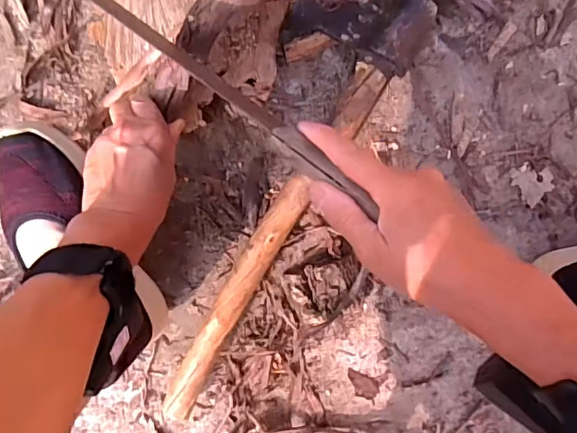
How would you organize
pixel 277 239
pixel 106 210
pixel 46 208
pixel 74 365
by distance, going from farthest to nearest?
pixel 277 239
pixel 46 208
pixel 106 210
pixel 74 365

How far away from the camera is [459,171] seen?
0.540m

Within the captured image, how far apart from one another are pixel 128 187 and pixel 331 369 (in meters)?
0.331

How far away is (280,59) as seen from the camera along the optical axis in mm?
510

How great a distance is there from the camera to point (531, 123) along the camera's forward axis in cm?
53.7

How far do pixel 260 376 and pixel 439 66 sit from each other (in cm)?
39.4

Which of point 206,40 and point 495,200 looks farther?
point 495,200

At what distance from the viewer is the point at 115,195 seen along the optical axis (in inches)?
14.02

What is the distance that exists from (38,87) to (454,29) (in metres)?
0.443

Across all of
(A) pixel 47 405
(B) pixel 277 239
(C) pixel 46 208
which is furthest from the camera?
(B) pixel 277 239

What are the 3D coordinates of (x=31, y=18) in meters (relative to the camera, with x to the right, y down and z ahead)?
(-0.260, -0.202, 0.488)

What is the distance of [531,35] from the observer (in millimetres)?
523

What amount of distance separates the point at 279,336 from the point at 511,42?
0.412 meters

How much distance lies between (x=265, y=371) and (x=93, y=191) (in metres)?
0.293

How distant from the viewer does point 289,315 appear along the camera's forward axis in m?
0.557

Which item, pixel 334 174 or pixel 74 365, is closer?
pixel 74 365

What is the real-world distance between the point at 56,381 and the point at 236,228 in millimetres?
306

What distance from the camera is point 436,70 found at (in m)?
0.524

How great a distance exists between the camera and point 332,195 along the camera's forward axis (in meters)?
0.290

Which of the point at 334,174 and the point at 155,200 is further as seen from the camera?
the point at 155,200

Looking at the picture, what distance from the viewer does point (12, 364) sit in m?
0.232

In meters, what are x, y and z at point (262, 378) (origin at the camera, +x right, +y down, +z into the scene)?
(-0.029, 0.177, 0.563)

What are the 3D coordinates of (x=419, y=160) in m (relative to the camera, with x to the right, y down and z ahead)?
(0.145, -0.063, 0.541)
